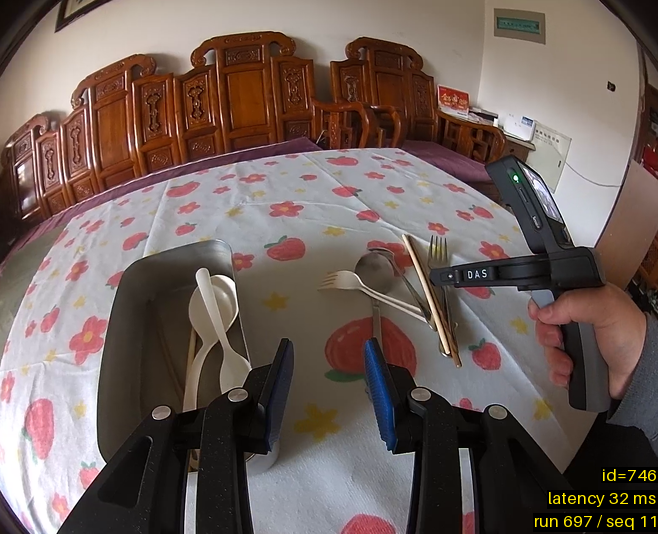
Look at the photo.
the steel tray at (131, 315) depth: 20 cm
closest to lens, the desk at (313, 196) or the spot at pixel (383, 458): the spot at pixel (383, 458)
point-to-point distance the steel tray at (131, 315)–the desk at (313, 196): 34 cm
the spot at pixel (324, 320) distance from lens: 24 cm
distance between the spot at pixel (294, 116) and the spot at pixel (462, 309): 125 cm
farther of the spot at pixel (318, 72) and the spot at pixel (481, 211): the spot at pixel (318, 72)
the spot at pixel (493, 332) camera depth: 23 cm
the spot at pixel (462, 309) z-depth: 25 cm
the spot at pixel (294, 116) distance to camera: 115 cm
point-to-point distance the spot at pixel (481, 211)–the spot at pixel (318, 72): 120 cm
